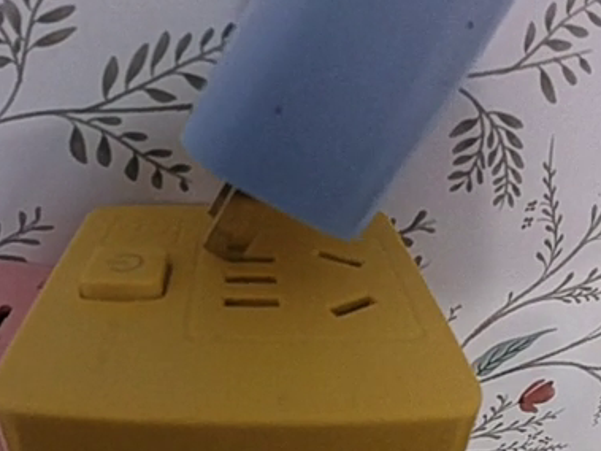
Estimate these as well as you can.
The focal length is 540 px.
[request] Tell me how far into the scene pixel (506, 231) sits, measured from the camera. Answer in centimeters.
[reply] ~12 cm
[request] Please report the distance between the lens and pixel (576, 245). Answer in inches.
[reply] ~5 in
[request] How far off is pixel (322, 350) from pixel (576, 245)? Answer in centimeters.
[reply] ~8 cm
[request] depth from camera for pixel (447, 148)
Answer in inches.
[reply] ~4 in
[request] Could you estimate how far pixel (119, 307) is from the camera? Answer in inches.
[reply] ~3 in
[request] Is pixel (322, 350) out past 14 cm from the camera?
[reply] no
